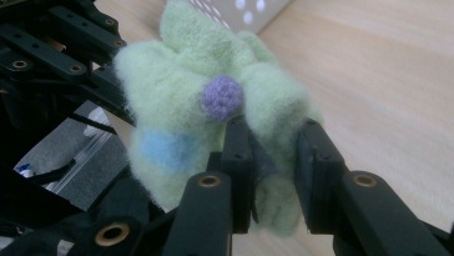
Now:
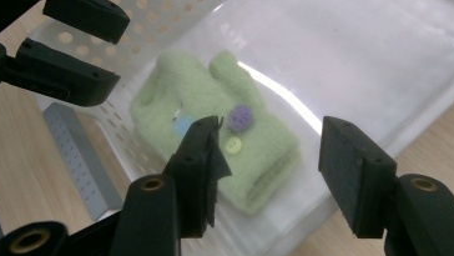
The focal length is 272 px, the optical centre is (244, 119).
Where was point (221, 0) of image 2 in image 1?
out of view
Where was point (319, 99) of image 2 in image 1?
out of view
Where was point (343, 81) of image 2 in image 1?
out of view
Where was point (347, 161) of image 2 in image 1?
on the gripper
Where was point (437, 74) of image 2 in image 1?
out of view
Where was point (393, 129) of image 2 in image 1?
out of view
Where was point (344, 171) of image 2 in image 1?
on the gripper
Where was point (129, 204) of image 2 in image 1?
on the gripper
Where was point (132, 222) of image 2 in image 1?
on the gripper
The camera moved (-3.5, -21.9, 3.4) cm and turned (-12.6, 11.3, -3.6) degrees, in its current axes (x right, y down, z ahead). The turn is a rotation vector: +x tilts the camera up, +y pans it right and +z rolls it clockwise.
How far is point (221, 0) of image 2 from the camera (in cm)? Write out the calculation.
Same point in image 1: out of view, so can't triangulate
Depth ≈ 25.6 cm
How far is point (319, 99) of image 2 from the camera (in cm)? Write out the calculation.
Same point in image 1: out of view, so can't triangulate
Depth ≈ 20.6 cm
